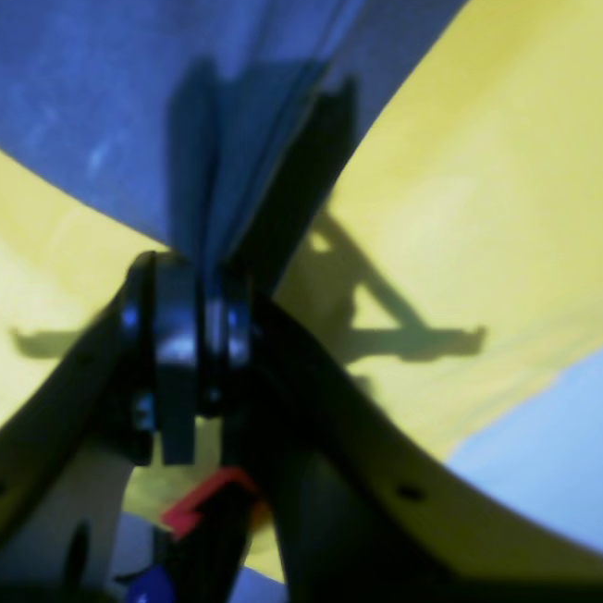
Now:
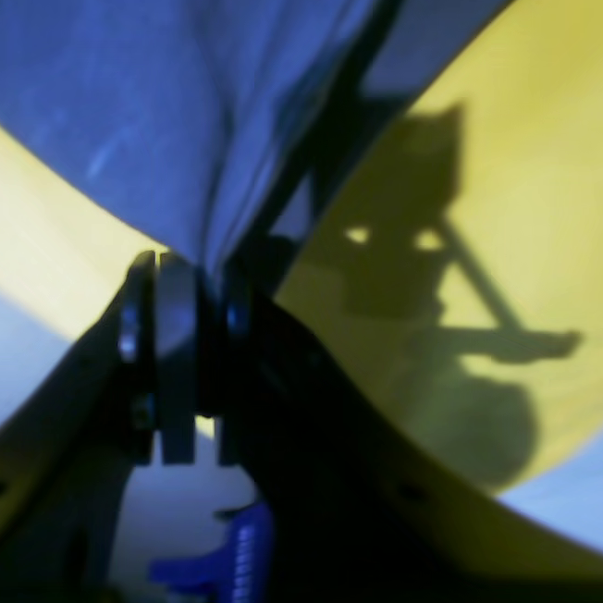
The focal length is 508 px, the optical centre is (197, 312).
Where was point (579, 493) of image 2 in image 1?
hidden
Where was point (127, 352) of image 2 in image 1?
on the gripper
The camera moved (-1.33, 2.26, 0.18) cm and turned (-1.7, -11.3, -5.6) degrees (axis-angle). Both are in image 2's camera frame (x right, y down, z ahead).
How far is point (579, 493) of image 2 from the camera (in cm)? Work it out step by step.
In image 1: hidden, so can't triangulate
Estimated depth ≈ 24.5 cm
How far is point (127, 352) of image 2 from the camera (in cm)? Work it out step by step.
In image 1: it moves with the camera, so can't triangulate
Estimated depth ≈ 8.8 cm
